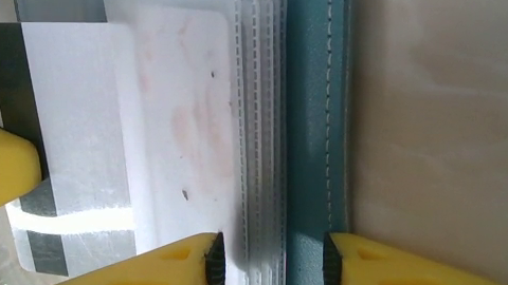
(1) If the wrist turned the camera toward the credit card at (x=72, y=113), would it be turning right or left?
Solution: left
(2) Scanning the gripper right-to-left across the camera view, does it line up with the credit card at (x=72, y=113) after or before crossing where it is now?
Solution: after
